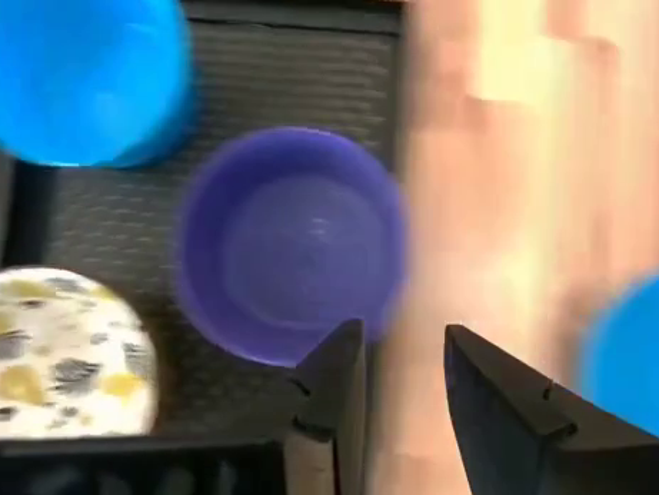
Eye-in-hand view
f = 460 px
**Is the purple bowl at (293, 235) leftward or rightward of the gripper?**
Left

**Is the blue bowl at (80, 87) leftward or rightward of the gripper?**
Left

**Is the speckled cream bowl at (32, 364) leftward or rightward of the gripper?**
Left

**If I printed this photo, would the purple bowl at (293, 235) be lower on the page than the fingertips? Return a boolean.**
False

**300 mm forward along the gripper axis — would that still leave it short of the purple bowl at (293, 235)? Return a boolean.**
False

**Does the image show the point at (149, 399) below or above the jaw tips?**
Below

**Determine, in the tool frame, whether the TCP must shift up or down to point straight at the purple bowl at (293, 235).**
Down

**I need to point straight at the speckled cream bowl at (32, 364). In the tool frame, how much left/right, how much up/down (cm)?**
Left by 19.7 cm, down by 8.4 cm

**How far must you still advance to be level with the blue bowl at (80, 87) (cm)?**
20.5 cm

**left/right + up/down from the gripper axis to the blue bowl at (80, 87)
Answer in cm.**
Left by 18.8 cm, up by 6.0 cm

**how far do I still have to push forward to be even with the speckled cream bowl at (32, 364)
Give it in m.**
0.122 m

